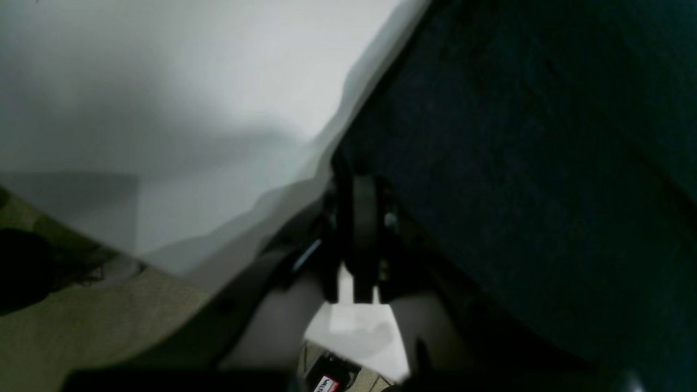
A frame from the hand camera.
The camera is separated from the point at (x=172, y=224) by 111 millimeters.
The estimated distance from the point at (x=595, y=237) to the point at (x=221, y=92) is 190 millimeters.
Measured in 3D, the distance from the point at (x=557, y=18) to the point at (x=172, y=224) is 189 millimeters.
As far as I can tell, the point at (x=372, y=90) is 122 millimeters from the camera.
The distance between the lens and the point at (x=595, y=237) is 152 millimeters.
